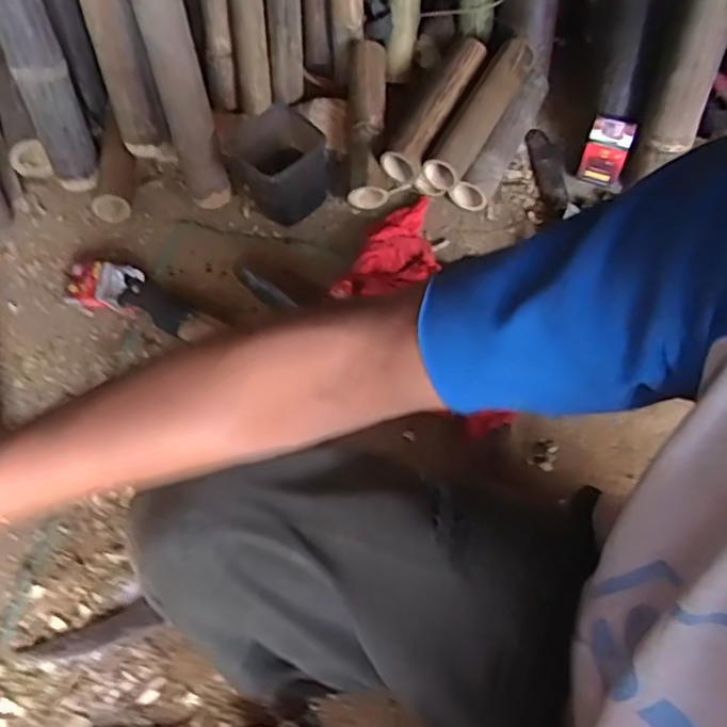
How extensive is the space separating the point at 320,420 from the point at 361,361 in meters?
0.044

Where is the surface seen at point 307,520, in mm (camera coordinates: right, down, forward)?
(-30, 84, 359)

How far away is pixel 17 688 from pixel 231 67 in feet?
2.927

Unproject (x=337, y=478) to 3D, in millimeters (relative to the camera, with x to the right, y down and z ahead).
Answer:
(-15, 66, 384)

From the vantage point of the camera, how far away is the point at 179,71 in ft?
2.877

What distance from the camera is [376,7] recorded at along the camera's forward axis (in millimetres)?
1033

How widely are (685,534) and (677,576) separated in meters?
0.028

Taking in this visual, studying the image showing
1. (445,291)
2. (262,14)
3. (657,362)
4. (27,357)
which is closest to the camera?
(657,362)

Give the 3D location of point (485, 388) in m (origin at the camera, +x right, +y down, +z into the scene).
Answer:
(0.057, 0.012, 0.311)

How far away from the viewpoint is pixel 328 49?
1112 millimetres

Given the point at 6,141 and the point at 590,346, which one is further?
the point at 6,141

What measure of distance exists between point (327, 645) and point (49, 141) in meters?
0.884

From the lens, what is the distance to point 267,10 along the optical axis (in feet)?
3.289

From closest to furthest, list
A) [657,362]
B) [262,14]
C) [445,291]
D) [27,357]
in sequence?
[657,362] < [445,291] < [27,357] < [262,14]

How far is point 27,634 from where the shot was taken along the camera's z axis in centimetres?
74.3

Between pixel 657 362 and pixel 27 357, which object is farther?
pixel 27 357

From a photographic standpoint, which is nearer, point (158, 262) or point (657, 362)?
point (657, 362)

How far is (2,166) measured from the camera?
1.042 meters

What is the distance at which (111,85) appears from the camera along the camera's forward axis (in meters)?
0.915

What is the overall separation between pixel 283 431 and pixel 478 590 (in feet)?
0.515

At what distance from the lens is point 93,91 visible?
3.378 ft

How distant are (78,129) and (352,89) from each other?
0.416m

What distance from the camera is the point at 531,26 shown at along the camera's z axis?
108.1cm
